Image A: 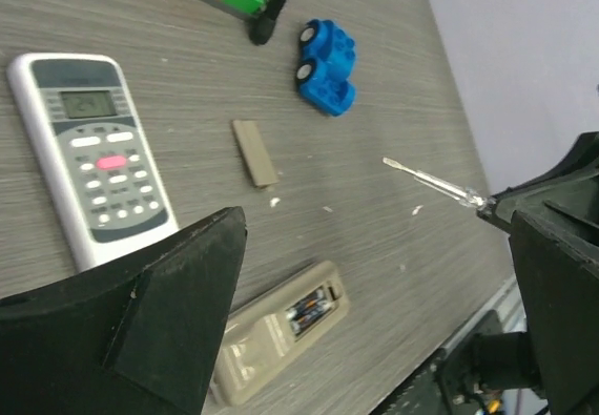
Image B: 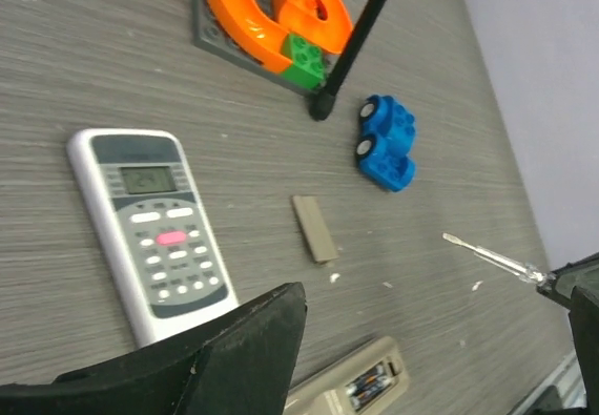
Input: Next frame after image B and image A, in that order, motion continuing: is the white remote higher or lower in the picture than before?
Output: higher
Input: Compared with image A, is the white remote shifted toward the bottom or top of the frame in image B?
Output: bottom
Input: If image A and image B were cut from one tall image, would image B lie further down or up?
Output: up
